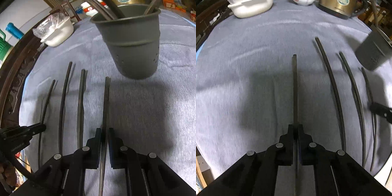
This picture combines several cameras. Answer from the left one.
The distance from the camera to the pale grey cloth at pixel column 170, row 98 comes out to 11 cm.
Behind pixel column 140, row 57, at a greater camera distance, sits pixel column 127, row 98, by 4 cm.
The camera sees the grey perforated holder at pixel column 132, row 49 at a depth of 9 cm.
